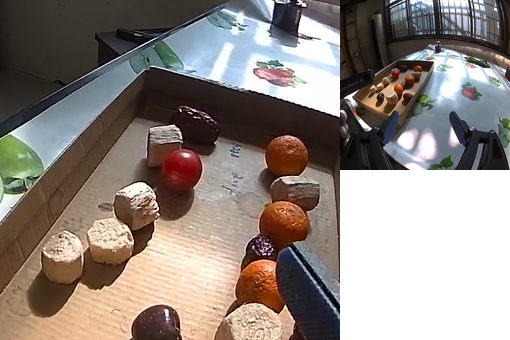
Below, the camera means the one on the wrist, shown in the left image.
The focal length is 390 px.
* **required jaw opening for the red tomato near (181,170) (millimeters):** 28
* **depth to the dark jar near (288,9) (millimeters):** 641
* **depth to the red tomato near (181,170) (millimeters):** 260
